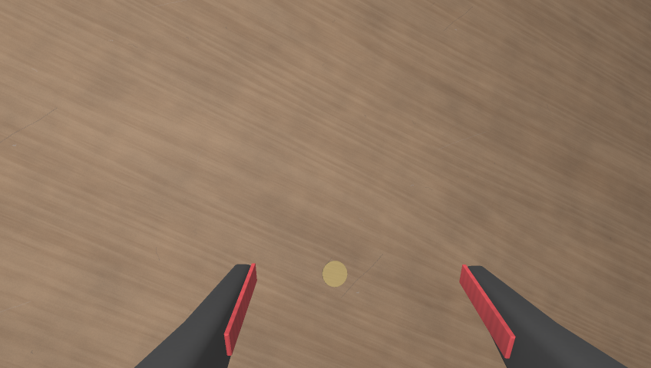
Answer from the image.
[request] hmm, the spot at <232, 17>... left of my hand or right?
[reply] left
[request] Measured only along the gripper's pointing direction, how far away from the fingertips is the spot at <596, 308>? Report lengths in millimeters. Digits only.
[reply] 191
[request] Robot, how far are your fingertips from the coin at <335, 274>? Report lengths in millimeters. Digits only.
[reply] 197
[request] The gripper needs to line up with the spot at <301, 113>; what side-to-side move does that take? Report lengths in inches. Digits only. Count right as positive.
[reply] -1.5
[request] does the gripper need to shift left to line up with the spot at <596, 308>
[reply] No
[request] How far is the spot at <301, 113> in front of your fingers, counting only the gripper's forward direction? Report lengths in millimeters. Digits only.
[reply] 234
